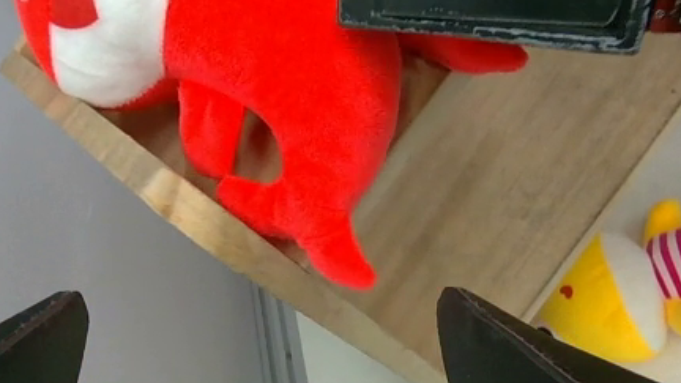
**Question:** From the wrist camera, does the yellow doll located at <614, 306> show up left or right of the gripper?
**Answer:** Right, as far as I can tell.

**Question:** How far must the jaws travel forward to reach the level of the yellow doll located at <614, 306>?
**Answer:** 0.180 meters forward.

